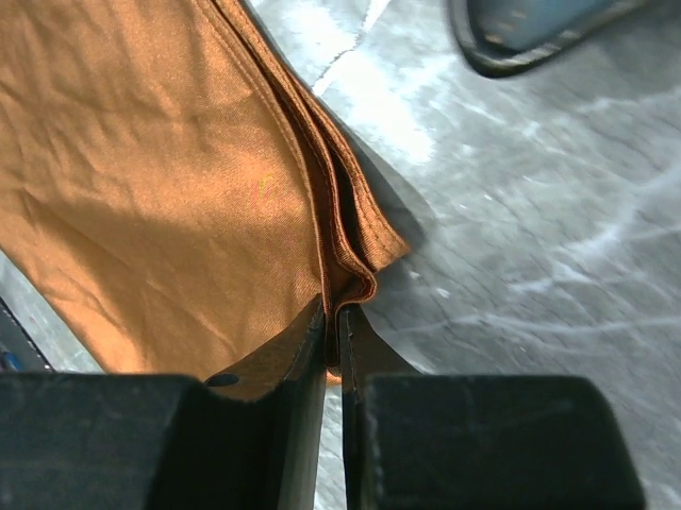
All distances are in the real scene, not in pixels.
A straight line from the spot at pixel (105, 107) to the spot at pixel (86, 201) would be 5.8 cm long.
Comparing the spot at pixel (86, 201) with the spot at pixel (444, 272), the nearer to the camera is the spot at pixel (444, 272).
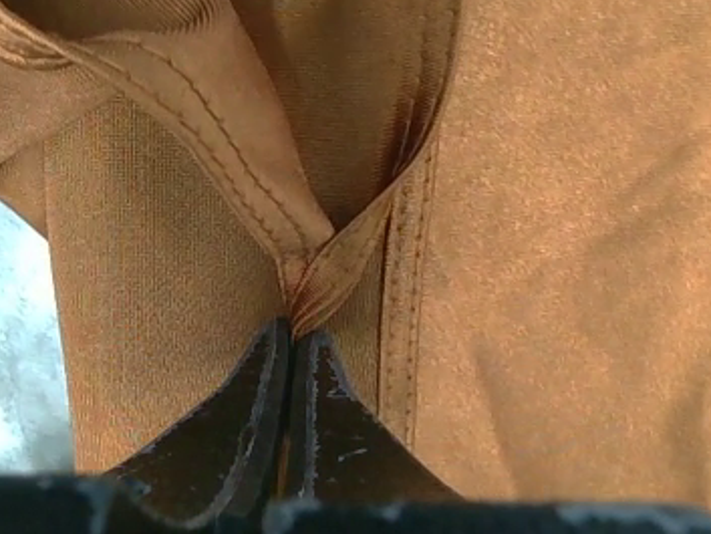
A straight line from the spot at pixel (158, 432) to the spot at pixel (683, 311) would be 10.9 cm long.
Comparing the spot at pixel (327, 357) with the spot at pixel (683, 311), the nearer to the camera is the spot at pixel (327, 357).
